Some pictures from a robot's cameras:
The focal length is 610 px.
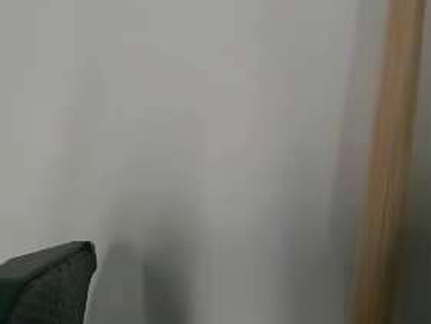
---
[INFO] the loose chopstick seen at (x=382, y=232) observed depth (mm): 100
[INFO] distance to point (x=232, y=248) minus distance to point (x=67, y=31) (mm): -23
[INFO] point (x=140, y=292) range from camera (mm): 105
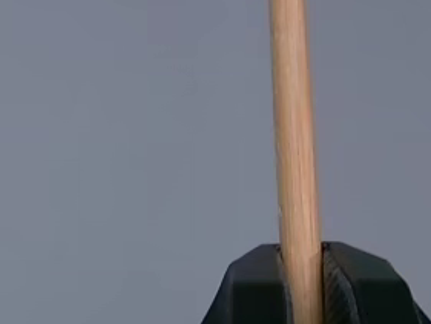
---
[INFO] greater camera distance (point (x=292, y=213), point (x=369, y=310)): point (x=292, y=213)
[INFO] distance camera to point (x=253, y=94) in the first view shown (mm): 115
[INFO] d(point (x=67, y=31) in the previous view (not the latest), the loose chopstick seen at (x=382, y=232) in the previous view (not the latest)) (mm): 75
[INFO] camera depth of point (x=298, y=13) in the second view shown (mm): 105
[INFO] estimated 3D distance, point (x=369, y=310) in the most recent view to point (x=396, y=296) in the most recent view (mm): 5
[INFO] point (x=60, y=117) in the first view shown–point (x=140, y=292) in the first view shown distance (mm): 39
